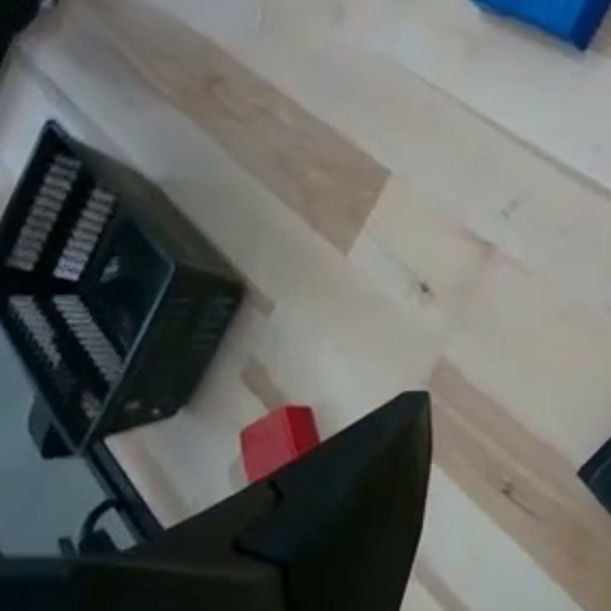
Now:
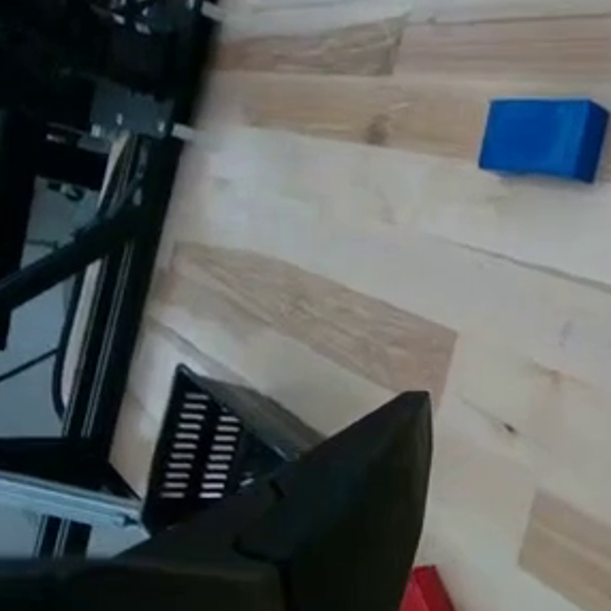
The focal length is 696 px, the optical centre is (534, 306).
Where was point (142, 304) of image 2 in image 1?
[11, 33]
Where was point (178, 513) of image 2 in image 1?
[23, 284]
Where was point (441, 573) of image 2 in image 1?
[315, 413]
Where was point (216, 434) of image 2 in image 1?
[84, 210]
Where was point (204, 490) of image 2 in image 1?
[59, 268]
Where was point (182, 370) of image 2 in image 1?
[53, 128]
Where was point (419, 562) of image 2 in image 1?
[295, 400]
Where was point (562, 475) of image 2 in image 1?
[471, 351]
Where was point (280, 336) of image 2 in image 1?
[181, 119]
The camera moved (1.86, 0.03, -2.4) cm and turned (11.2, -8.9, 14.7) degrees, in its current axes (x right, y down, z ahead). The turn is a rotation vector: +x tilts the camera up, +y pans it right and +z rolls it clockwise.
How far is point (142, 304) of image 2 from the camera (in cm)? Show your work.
In image 1: (11, 33)
Lens distortion: too large to triangulate
Depth by eye ≈ 63.2 cm
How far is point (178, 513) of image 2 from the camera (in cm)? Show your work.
In image 1: (23, 284)
Lens distortion: too large to triangulate
Depth by eye ≈ 46.4 cm
